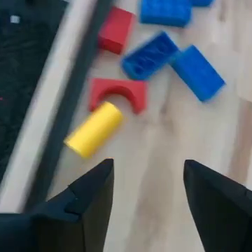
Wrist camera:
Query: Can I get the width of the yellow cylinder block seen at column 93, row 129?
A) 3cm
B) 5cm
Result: A
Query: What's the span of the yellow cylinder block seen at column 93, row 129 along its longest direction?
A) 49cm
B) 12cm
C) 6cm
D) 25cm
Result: C
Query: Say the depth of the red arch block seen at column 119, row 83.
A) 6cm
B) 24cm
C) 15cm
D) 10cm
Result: B
